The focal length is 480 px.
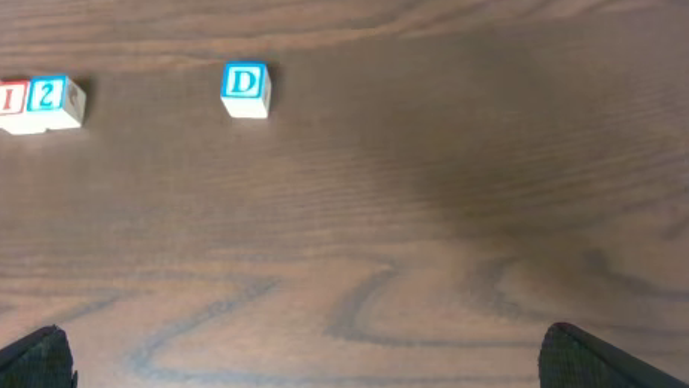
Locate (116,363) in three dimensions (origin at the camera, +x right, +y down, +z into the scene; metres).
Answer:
(-0.154, 0.115, 0.313)

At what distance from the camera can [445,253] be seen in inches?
13.14

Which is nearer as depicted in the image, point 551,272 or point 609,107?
point 551,272

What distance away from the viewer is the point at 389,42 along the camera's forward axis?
384mm

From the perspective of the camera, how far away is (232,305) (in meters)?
0.324

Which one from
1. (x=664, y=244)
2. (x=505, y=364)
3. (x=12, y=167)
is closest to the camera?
(x=505, y=364)

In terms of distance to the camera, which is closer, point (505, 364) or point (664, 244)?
point (505, 364)

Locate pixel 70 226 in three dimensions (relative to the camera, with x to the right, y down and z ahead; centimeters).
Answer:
(-20.4, 2.4, 34.2)

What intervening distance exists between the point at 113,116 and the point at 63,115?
3.7cm

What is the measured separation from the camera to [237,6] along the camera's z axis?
397 mm

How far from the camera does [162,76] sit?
0.378 meters

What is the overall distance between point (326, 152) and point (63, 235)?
205mm

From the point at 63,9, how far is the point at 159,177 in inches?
7.57

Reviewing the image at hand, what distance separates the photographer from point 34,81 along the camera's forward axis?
34.5 cm

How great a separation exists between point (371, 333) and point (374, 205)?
0.284 ft

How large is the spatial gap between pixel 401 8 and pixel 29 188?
0.327m

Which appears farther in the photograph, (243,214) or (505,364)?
(243,214)

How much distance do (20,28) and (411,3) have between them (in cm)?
33.9

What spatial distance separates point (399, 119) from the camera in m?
0.364

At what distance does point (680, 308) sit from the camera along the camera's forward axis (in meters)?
0.322

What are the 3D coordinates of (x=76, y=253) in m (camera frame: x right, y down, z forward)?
(-0.196, 0.044, 0.336)

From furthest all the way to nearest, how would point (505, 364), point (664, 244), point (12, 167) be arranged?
point (12, 167)
point (664, 244)
point (505, 364)

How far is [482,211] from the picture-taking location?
34.2 cm
